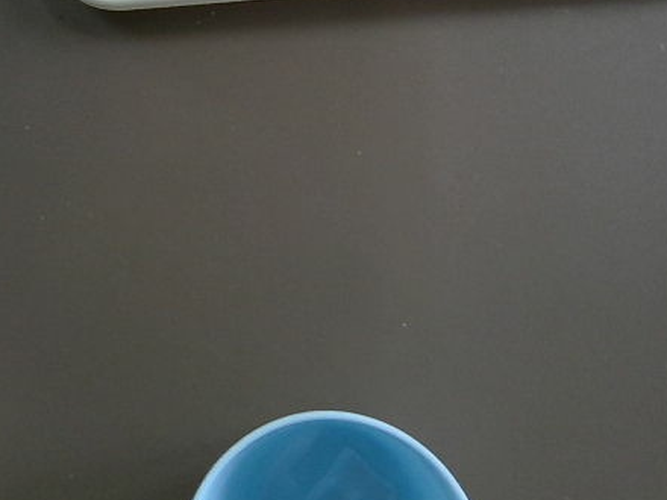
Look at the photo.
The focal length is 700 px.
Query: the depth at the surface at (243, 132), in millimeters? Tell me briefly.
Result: The distance from the camera to the surface at (243, 132) is 280 mm.
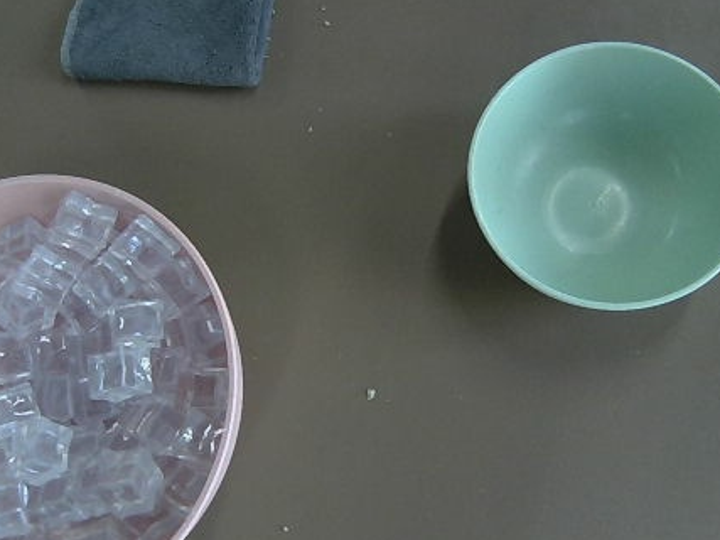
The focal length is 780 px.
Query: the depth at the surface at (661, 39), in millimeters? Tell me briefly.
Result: The distance from the camera to the surface at (661, 39) is 441 mm.
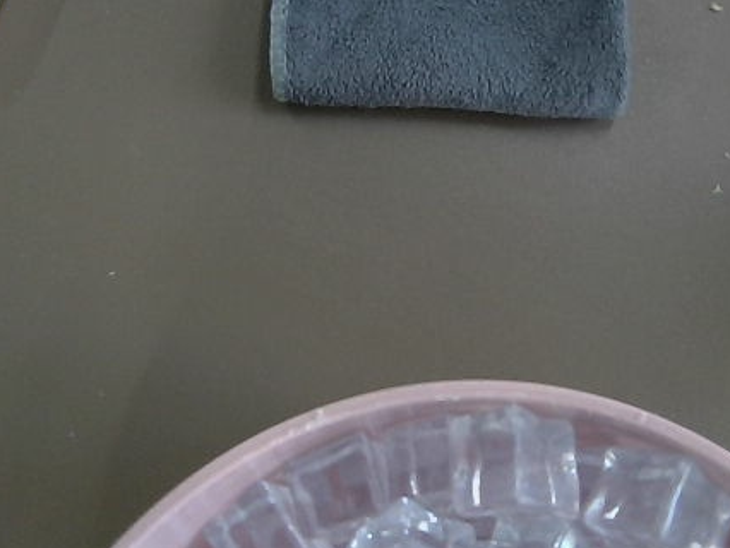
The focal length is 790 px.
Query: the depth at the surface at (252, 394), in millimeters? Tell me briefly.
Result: The distance from the camera to the surface at (252, 394) is 265 mm.
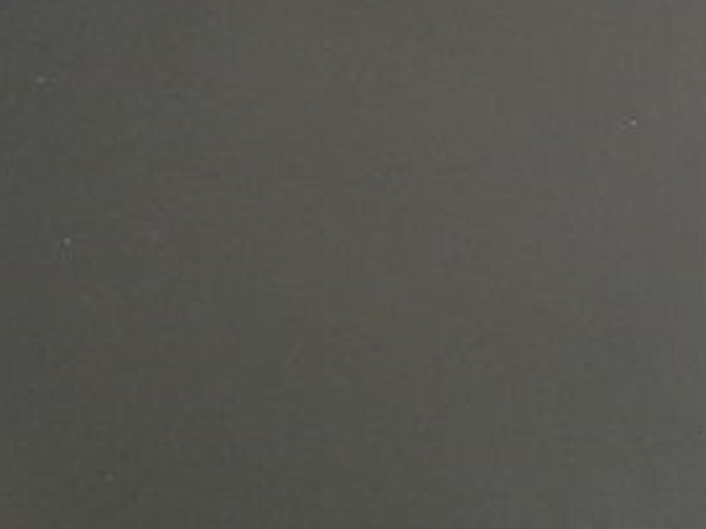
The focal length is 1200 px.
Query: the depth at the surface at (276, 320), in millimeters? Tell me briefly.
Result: The distance from the camera to the surface at (276, 320) is 268 mm.
